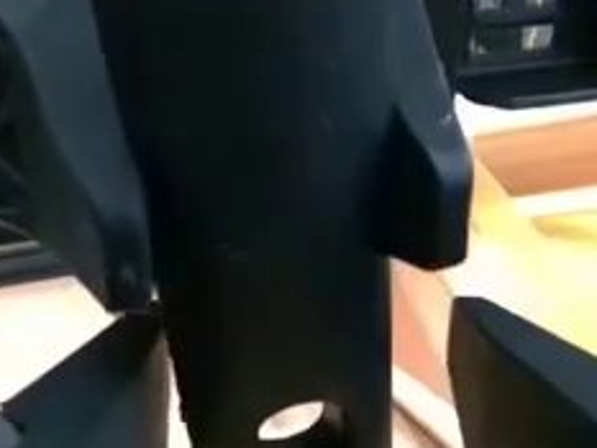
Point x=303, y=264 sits 9.0 centimeters from the camera.
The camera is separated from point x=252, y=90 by 8.0 centimeters.
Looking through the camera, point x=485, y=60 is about 17.7 centimeters away.
